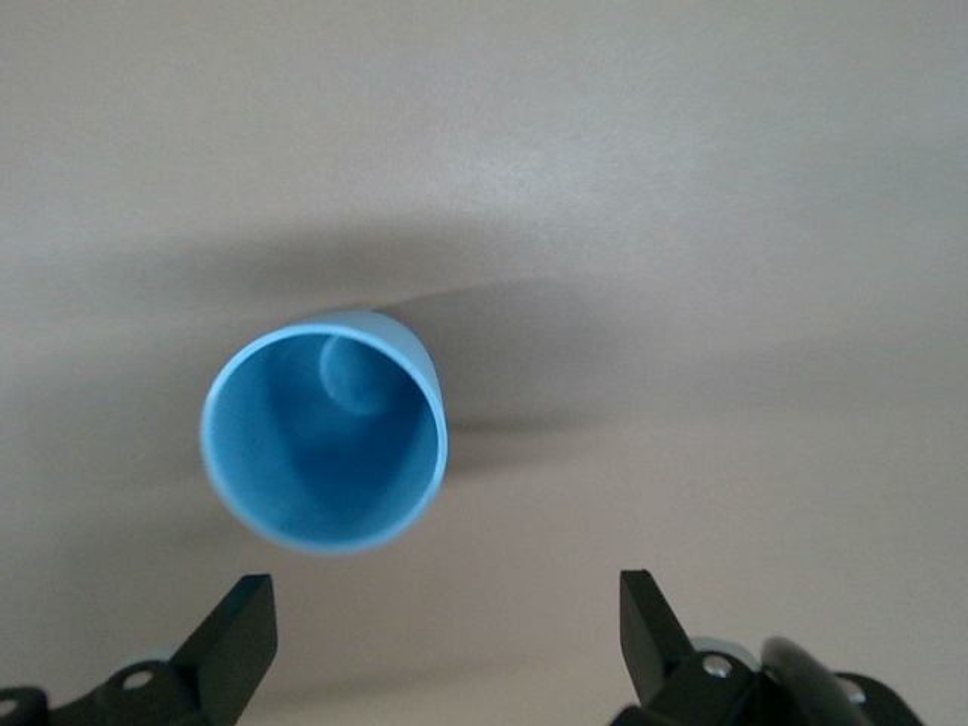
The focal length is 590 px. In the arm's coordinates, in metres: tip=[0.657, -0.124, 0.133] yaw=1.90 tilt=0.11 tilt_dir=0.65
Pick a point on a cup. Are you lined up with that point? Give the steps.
Cup: at (325, 431)
Spot straight below the gripper: (454, 427)
Error right in the picture ≈ -0.059 m
Error up in the picture ≈ 0.006 m
Picture right, in the arm's axes = (cos(yaw), sin(yaw)) = (cos(1.90), sin(1.90)) = (-0.323, 0.946)
Picture up, in the arm's axes = (-sin(yaw), cos(yaw)) = (-0.946, -0.323)
Move = error right × picture right + error up × picture up = -0.059 × (-0.323, 0.946) + 0.006 × (-0.946, -0.323) = (0.013, -0.058) m
Goal = tip + move = (0.657, -0.124) + (0.013, -0.058) = (0.670, -0.182) m
Distance to move = √(0.013² + (-0.058)²) = 0.059 m
Lined up (within 0.02 m)? 0.059 ≥ 0.02, so no
